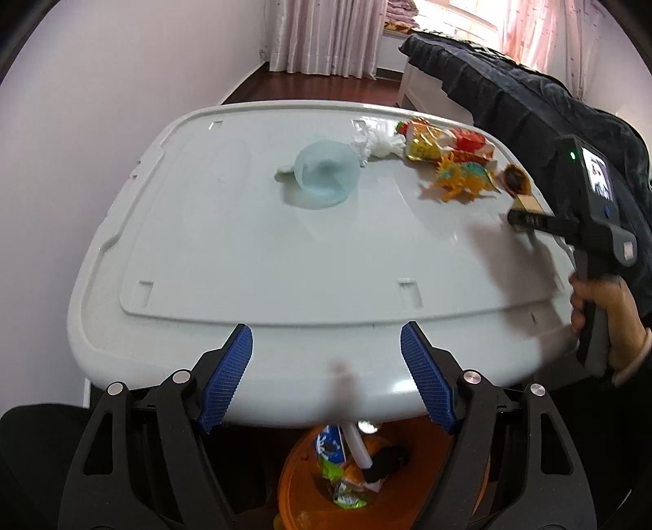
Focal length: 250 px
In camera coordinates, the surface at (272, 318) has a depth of 17.6 cm.
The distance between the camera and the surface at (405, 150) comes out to 30.2 cm.
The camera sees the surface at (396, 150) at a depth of 29.2 cm.
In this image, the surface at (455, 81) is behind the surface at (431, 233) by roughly 32.8 cm.
